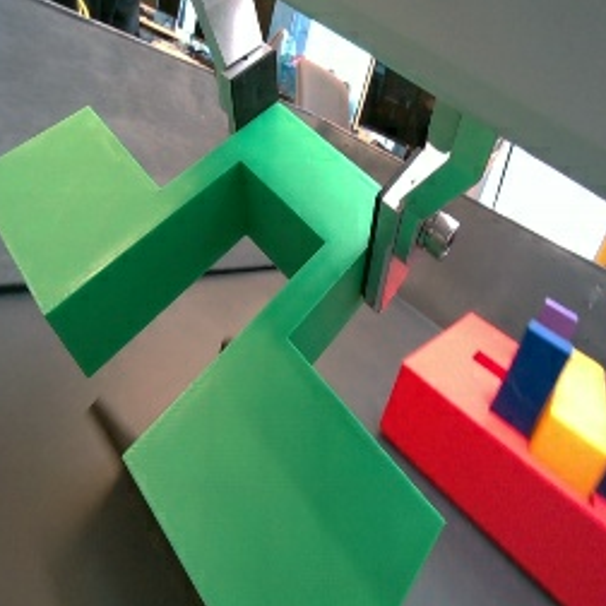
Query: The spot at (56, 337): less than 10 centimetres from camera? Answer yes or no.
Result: No.
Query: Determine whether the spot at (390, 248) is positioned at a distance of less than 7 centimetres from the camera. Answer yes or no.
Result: No.
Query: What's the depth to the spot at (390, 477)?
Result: Around 8.2 centimetres.
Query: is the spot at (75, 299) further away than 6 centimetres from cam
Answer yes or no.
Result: Yes.
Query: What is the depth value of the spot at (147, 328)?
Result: Around 30.4 centimetres.
